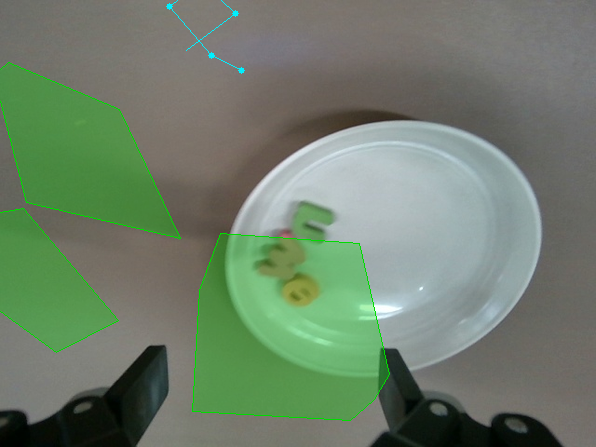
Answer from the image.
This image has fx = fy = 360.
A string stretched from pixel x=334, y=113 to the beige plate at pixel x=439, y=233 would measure 106 millimeters.
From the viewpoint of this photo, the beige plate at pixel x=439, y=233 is 239 millimeters away.
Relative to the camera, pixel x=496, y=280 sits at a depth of 246 millimeters.
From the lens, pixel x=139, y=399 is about 123 millimeters away.
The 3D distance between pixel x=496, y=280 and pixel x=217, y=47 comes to 229 millimeters.
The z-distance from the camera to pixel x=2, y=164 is 216 millimeters.
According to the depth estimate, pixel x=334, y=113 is 204 millimeters from the camera.
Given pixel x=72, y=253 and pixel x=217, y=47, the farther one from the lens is pixel x=72, y=253.
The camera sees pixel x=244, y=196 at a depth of 230 millimeters.
